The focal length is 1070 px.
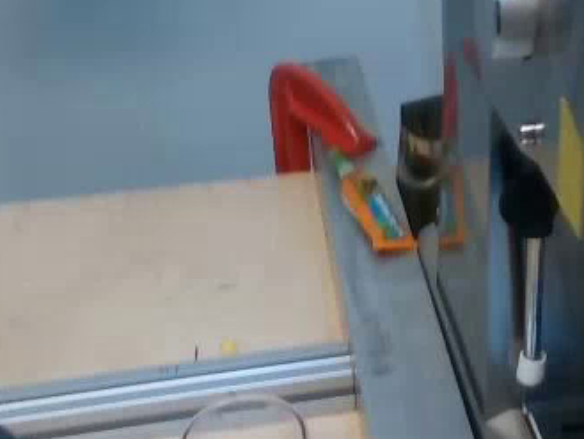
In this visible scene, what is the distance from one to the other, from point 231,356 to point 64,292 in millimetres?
168

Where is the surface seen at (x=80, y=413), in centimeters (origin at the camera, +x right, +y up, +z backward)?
(-11.4, -10.5, -59.2)

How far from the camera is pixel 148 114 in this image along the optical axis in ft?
4.390

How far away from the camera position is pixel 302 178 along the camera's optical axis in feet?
2.722

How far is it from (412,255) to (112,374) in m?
0.188

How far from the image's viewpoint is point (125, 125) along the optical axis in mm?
1343

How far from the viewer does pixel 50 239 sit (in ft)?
2.586

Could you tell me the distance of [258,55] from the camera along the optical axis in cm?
131.2

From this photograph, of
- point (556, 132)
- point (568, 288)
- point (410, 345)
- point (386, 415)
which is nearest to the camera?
point (556, 132)

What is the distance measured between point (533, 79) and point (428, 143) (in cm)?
32.5

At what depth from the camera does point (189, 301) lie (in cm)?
71.1

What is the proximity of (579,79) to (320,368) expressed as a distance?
30.8 cm

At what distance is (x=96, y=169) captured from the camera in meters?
1.372

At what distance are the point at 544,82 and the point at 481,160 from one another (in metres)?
0.109

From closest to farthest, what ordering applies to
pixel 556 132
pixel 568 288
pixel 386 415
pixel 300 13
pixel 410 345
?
pixel 556 132
pixel 568 288
pixel 386 415
pixel 410 345
pixel 300 13

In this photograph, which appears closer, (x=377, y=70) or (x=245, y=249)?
(x=245, y=249)

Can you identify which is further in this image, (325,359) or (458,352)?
(325,359)

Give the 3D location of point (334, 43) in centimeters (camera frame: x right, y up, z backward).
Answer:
(5.2, 21.3, -131.2)

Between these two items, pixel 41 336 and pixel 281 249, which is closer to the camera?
pixel 41 336

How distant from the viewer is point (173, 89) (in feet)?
4.344

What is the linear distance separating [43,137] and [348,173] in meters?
0.723

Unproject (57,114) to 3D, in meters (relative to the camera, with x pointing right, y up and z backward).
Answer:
(-0.282, 0.126, -1.332)

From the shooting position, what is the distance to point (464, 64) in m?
0.498
